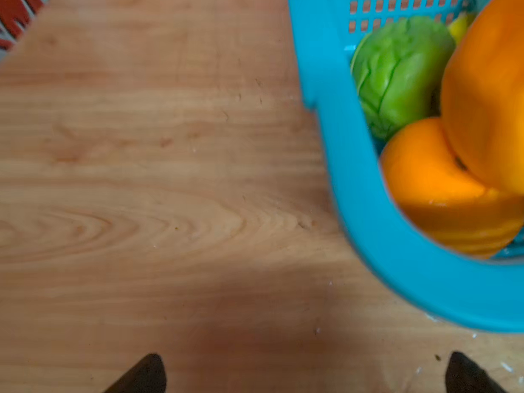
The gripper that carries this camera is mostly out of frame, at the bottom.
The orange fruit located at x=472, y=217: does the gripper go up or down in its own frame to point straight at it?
Up

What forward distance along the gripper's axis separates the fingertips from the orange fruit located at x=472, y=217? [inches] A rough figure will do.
2 in

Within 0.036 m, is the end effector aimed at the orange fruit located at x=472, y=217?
No

